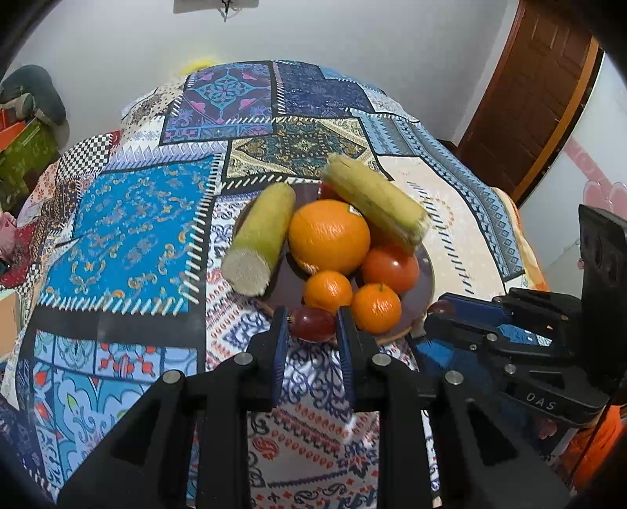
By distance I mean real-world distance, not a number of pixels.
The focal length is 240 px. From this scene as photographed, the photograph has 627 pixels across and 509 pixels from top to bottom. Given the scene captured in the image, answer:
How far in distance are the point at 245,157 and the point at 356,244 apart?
0.234 meters

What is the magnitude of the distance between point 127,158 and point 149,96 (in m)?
0.285

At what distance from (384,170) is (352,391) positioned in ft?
1.127

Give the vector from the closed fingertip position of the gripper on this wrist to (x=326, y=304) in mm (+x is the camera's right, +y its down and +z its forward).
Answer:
(8, 0, 29)

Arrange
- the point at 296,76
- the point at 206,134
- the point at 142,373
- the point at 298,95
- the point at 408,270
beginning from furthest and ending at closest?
the point at 296,76
the point at 298,95
the point at 206,134
the point at 408,270
the point at 142,373

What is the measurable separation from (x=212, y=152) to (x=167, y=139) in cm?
9.5

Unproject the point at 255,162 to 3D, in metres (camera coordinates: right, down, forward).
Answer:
(-0.082, -0.126, 0.312)

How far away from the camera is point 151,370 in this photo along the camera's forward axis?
0.412 ft

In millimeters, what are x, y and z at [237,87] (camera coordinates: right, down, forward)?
(-152, -326, 376)

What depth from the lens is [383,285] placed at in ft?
0.548

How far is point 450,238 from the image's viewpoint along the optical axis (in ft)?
0.880

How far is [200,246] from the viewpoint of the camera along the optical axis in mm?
199

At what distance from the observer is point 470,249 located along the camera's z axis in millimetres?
259

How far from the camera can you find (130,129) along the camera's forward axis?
1.207 ft

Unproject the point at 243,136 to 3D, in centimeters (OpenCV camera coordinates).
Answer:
(-11.7, -19.0, 35.1)

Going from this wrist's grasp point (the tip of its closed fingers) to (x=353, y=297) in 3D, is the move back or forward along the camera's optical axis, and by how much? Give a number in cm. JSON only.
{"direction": "forward", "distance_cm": 3.6}

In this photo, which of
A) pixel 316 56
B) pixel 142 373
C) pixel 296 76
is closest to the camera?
pixel 142 373

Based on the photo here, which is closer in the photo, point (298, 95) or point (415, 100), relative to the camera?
point (298, 95)

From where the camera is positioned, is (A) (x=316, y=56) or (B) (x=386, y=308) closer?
(B) (x=386, y=308)

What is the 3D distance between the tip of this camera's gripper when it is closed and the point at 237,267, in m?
0.056

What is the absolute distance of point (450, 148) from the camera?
186.6 cm

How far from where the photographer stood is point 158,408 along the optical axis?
0.162ft

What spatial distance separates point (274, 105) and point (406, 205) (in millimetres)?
358

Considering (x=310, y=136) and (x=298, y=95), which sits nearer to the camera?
(x=310, y=136)

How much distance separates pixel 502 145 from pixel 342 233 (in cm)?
207.2

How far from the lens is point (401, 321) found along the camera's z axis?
0.180m

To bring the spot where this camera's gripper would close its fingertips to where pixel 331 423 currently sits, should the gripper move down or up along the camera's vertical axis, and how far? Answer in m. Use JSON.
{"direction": "down", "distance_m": 0.076}
